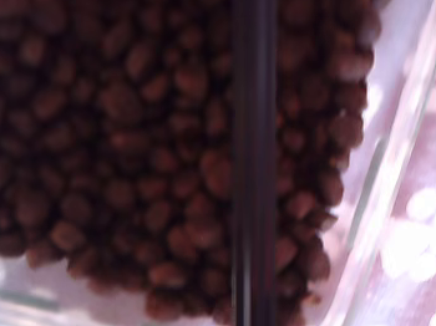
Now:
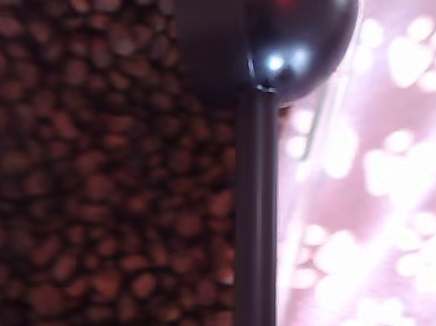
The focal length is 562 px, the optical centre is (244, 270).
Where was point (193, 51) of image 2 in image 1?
out of view
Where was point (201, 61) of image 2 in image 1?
out of view
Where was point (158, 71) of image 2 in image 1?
out of view
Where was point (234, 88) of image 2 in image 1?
out of view
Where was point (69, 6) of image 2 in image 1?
out of view
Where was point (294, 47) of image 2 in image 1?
out of view
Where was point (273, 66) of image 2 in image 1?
out of view
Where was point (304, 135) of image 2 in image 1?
out of view
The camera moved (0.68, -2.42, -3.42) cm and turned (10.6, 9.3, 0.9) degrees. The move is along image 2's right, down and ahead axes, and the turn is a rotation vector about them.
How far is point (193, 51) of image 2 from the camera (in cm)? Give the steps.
Same point in image 1: out of view, so can't triangulate
Depth ~ 12.0 cm
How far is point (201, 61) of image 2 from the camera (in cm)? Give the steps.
Same point in image 1: out of view, so can't triangulate
Depth ~ 12.1 cm
